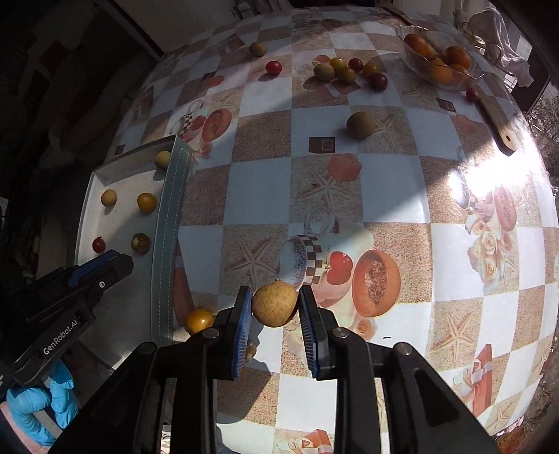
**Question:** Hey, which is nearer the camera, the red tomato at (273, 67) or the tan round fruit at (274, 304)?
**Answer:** the tan round fruit

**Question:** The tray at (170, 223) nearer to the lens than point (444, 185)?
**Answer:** no

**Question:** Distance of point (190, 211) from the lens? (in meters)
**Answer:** 0.218 m

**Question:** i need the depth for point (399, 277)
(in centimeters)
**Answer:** 15.0 cm

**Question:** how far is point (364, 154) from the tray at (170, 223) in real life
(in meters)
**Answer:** 0.202 m

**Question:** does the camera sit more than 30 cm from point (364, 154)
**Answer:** no

